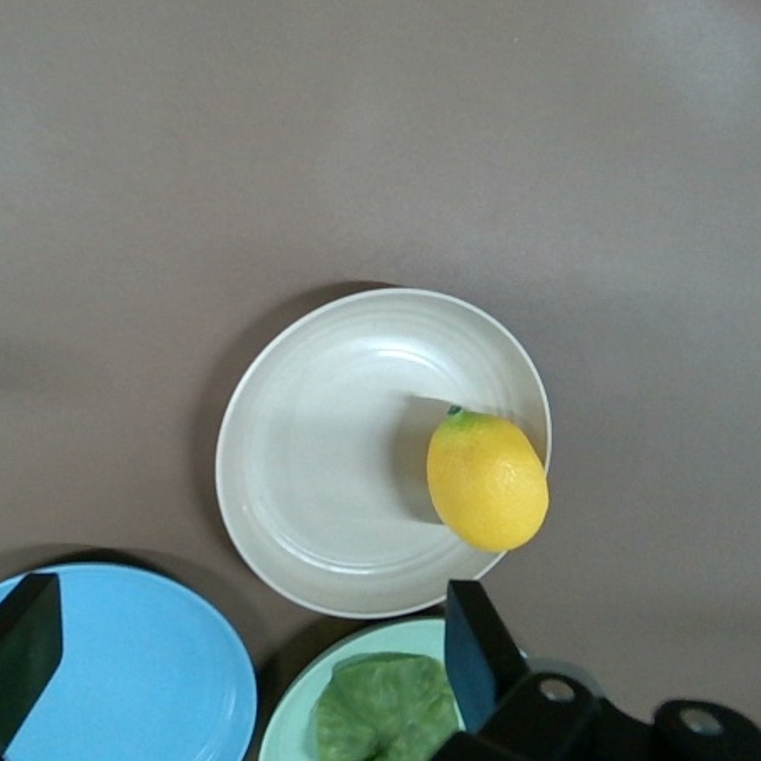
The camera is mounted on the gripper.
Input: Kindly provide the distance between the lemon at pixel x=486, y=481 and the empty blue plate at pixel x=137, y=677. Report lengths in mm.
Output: Around 238 mm.
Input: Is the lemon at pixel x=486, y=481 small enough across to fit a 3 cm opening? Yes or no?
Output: no
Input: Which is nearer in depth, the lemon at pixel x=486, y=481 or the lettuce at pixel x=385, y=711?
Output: The lemon.
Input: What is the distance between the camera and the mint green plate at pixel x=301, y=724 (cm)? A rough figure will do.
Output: 41 cm, roughly.
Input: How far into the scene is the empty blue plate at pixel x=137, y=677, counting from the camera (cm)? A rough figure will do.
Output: About 39 cm from the camera.
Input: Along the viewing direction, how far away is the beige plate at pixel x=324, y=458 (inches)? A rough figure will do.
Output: 15 in.
